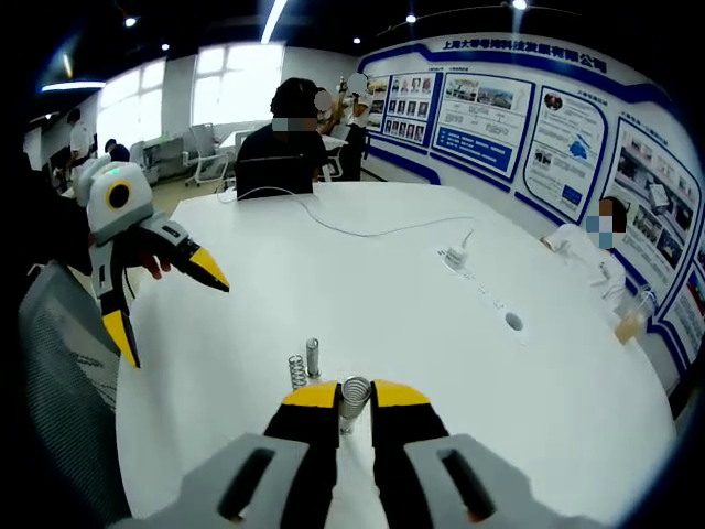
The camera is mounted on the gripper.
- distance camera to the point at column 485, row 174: 193.4 cm
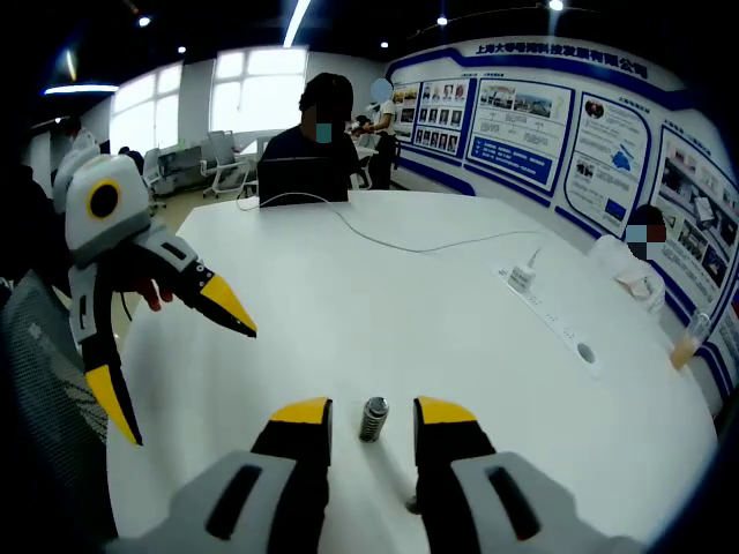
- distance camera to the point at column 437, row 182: 302.3 cm
